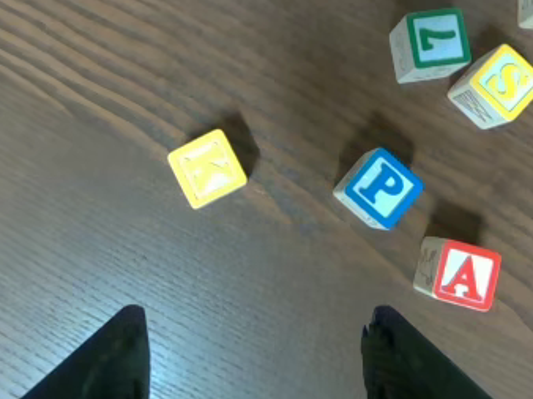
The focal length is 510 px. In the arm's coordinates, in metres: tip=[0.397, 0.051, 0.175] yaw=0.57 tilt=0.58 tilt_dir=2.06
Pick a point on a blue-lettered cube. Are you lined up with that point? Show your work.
Blue-lettered cube: at (380, 188)
Going straight down, the gripper lands at: (233, 261)
Offset right in the picture ≈ 0.071 m
Offset up in the picture ≈ 0.037 m
Picture right, in the arm's axes = (cos(yaw), sin(yaw)) = (cos(0.57), sin(0.57)) = (0.842, 0.540)
Picture up, in the arm's axes = (-sin(yaw), cos(yaw)) = (-0.540, 0.842)
Move = offset right × picture right + offset up × picture up = 0.071 × (0.842, 0.540) + 0.037 × (-0.540, 0.842) = (0.040, 0.069) m
New position = tip + move = (0.397, 0.051) + (0.040, 0.069) = (0.437, 0.120) m
Length of the move = √(0.040² + 0.069²) = 0.080 m
Lined up (within 0.02 m)? 0.080 ≥ 0.02, so no
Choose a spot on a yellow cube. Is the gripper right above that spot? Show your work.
Yellow cube: at (205, 164)
Going straight down, the gripper lands at: (233, 261)
Offset right in the picture ≈ -0.014 m
Offset up in the picture ≈ 0.048 m
Picture right, in the arm's axes = (cos(yaw), sin(yaw)) = (cos(0.57), sin(0.57)) = (0.842, 0.540)
Picture up, in the arm's axes = (-sin(yaw), cos(yaw)) = (-0.540, 0.842)
Move = offset right × picture right + offset up × picture up = -0.014 × (0.842, 0.540) + 0.048 × (-0.540, 0.842) = (-0.038, 0.033) m
New position = tip + move = (0.397, 0.051) + (-0.038, 0.033) = (0.359, 0.084) m
Length of the move = √((-0.038)² + 0.033²) = 0.050 m
Lined up (within 0.02 m)? 0.050 ≥ 0.02, so no
